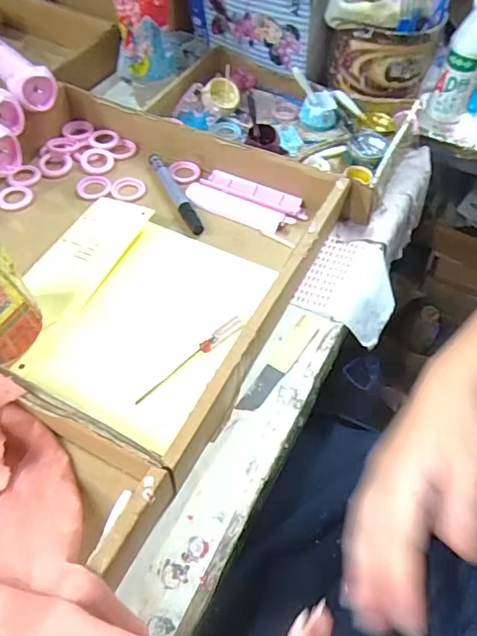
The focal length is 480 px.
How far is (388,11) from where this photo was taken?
540 mm

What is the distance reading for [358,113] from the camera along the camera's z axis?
613 mm

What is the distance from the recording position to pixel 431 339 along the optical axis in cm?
97.7

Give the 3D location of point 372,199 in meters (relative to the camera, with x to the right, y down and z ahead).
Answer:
(0.139, -0.123, 0.497)

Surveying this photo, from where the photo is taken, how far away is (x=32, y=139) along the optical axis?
561mm

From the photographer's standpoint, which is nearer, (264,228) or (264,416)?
(264,416)

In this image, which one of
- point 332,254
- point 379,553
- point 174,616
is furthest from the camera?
point 332,254

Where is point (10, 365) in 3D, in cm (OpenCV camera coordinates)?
(-19.1, 4.0, 40.1)

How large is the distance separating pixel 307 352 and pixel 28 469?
0.244 metres

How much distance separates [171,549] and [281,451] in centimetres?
10.9

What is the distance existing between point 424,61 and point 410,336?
1.899 feet

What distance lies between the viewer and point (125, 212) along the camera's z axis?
495 mm

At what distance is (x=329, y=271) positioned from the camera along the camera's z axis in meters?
0.488

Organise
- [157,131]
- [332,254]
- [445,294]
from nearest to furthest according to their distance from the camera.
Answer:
[332,254] → [157,131] → [445,294]

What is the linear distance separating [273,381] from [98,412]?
147 millimetres

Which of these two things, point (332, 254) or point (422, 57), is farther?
point (422, 57)

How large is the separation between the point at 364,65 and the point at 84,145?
0.354 m

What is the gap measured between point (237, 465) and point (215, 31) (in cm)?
56.3

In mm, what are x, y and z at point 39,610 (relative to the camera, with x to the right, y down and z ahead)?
(-107, 158, 258)

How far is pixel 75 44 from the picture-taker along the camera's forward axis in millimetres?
685

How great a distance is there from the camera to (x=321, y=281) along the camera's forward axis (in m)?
0.480

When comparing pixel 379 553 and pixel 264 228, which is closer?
pixel 379 553

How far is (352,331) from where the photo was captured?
46.4 cm
